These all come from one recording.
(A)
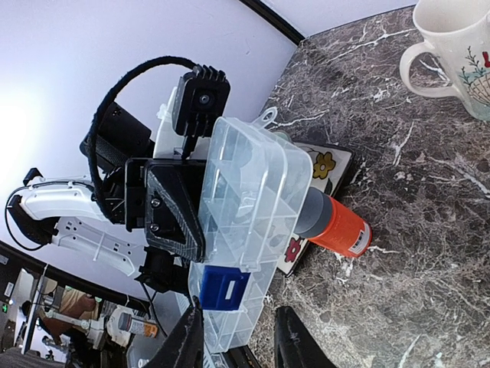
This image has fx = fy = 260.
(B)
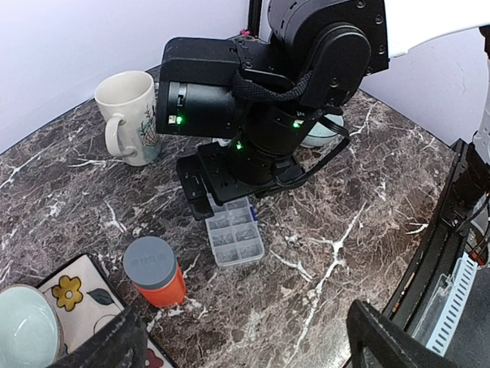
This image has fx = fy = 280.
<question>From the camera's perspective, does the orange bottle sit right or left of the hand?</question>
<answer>left</answer>
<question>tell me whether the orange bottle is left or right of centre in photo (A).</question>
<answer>right</answer>
